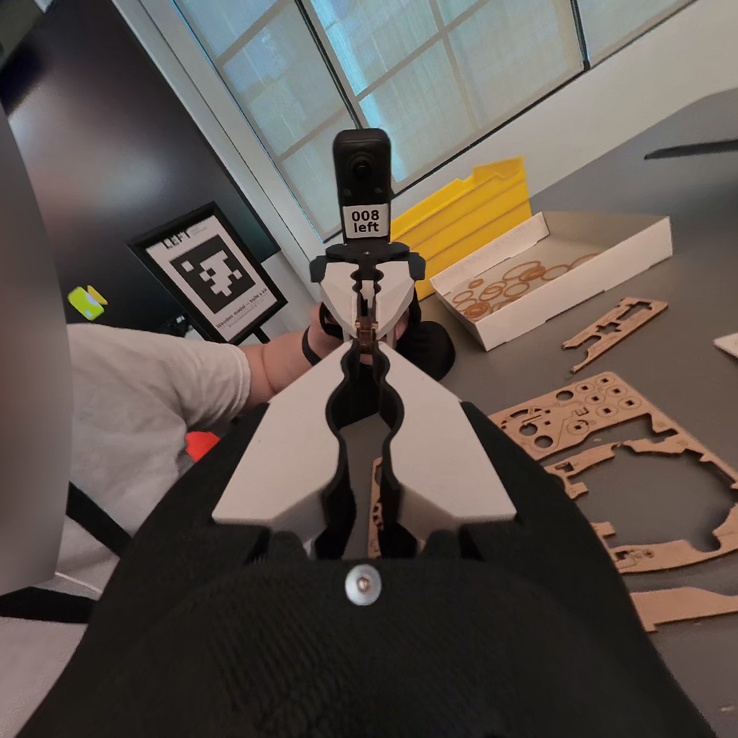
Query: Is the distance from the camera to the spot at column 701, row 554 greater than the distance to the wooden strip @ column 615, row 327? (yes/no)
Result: No.
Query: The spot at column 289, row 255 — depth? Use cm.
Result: The camera is 269.6cm from the spot at column 289, row 255.
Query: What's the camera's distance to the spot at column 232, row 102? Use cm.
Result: The spot at column 232, row 102 sits about 226.2cm away.
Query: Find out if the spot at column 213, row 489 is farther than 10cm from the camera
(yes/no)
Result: No.
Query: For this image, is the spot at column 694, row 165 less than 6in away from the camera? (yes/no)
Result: No.
